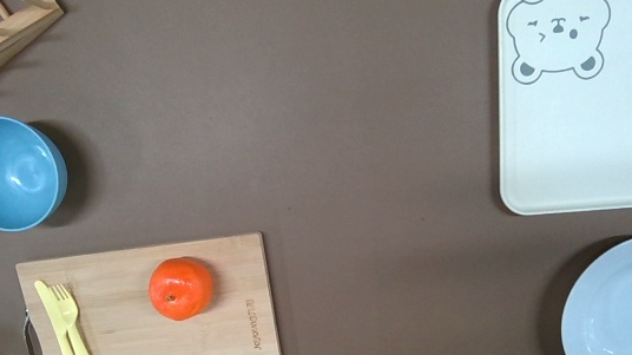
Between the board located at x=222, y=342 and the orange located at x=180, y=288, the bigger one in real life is the board.
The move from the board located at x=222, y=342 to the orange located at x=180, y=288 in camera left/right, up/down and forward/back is 33 millimeters to the left, 79 millimeters up and 70 millimeters back.
